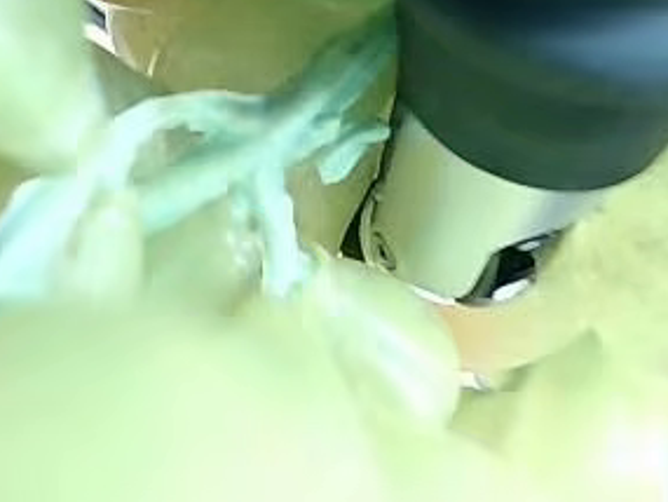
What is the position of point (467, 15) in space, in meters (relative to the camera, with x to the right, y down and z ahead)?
(0.011, -0.020, 0.062)

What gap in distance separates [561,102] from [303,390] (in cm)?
3.5

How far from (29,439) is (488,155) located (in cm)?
5.1

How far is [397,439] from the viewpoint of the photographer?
72mm

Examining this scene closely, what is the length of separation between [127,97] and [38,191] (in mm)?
17

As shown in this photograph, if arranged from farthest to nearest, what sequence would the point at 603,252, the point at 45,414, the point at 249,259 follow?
the point at 603,252 > the point at 249,259 > the point at 45,414

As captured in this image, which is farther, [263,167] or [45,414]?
[263,167]

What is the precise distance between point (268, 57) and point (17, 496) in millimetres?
55

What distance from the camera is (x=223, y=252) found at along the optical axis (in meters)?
0.076

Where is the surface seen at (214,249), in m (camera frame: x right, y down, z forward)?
(-0.012, 0.000, 0.075)

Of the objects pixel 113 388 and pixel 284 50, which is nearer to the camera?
pixel 113 388

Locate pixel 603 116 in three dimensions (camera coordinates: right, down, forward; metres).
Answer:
(0.024, -0.013, 0.070)

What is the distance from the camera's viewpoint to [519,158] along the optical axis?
0.252 feet

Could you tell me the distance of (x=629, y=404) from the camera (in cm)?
11.9

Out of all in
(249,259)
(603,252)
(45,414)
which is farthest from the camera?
(603,252)

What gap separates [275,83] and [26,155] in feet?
0.107

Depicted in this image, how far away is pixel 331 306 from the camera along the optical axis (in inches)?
3.05

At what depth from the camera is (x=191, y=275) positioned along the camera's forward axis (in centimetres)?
7.3

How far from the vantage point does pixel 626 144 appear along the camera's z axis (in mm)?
74

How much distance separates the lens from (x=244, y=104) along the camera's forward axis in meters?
0.078

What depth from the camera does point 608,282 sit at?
105 millimetres
